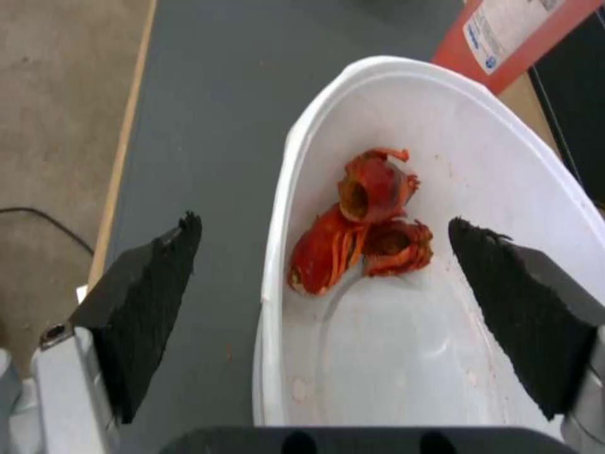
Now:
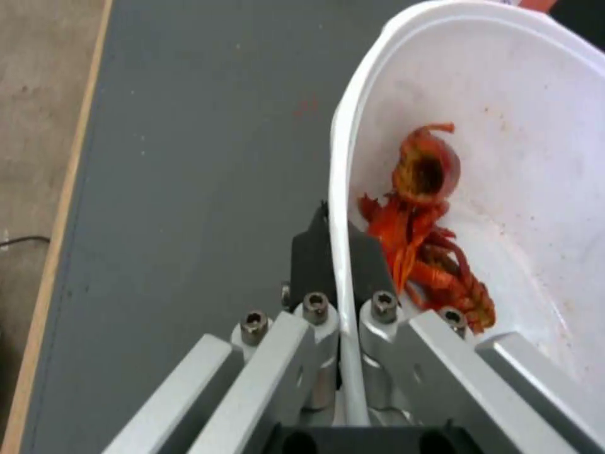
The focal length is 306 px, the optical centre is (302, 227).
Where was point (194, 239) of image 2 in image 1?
[221, 232]
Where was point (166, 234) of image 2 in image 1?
hidden
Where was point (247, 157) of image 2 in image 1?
[267, 166]
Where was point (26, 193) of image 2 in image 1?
[21, 164]
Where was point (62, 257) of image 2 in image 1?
[112, 234]
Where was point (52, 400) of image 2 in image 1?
hidden
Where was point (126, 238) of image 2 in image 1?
[164, 224]
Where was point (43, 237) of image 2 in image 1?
[35, 210]
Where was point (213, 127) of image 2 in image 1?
[239, 136]
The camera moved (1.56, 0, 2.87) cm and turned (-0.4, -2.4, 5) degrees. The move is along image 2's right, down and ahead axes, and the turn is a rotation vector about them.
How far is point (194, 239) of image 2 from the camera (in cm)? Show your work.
Same point in image 1: (221, 232)
Lens distortion: small
Corrected for the turn = (221, 232) rotated by (0.4, 2.4, -5) degrees = (235, 236)
Shift in x = 235 - 194 = 41 px
Pixels from centre = 235 - 302 = -67 px
Depth = (focal length × move right - pixels from centre × move ahead) / shift = (306 × 1.56 - (-67) × 2.87) / 41 = (477.36 - (-192.29)) / 41 = 669.65 / 41 = 16.3 cm
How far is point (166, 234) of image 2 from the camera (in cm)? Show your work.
Same point in image 1: hidden, so can't triangulate
Depth ≈ 15.9 cm
